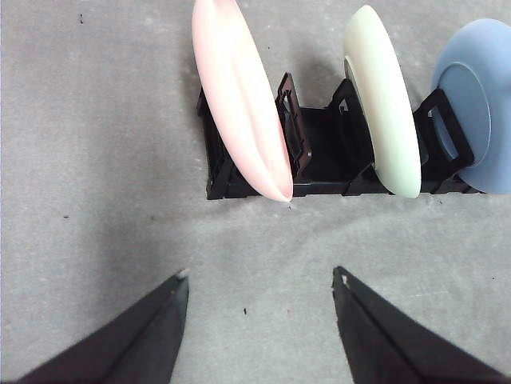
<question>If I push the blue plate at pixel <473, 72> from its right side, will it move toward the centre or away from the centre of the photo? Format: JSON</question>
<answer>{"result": "toward the centre"}</answer>
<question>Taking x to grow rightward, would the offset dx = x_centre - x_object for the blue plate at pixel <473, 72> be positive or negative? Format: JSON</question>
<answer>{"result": "negative"}</answer>
